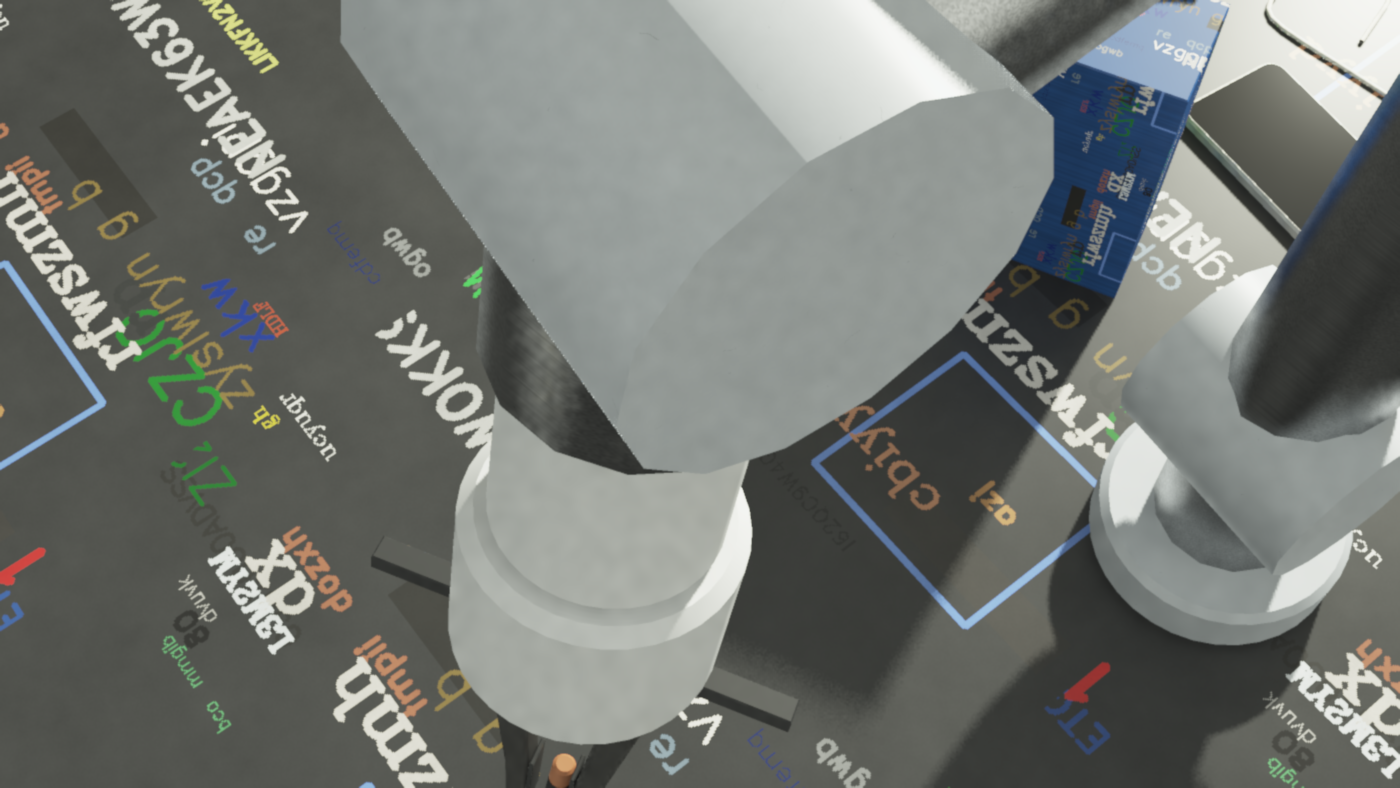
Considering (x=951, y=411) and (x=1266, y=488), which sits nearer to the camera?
(x=1266, y=488)

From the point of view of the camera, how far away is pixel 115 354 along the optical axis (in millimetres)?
918

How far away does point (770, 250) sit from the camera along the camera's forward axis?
0.27 metres

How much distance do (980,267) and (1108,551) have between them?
538 millimetres

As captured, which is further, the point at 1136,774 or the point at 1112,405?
the point at 1112,405

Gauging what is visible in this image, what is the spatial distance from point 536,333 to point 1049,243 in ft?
2.06

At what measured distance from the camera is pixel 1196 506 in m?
0.78

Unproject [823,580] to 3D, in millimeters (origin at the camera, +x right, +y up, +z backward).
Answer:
(63, -95, -845)

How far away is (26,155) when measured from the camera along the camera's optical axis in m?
0.99

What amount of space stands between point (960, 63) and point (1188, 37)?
0.57 meters

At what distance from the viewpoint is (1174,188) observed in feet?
3.16

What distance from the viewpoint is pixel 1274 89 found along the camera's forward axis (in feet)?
3.24

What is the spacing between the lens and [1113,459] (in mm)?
838

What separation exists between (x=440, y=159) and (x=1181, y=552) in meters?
0.59

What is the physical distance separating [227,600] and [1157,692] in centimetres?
46.9

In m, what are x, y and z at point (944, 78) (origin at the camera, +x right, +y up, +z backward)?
(0.039, 0.050, -0.265)

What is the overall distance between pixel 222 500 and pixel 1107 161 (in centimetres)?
49.0

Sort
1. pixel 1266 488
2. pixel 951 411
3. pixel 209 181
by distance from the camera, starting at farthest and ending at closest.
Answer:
1. pixel 209 181
2. pixel 951 411
3. pixel 1266 488

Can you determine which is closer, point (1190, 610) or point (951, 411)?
point (1190, 610)

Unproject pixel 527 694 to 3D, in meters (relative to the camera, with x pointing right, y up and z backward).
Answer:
(-0.044, -0.077, -0.426)

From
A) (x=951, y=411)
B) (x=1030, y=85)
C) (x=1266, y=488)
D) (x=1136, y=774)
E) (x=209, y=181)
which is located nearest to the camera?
(x=1030, y=85)

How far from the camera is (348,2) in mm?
314

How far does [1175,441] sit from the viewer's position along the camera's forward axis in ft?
2.43
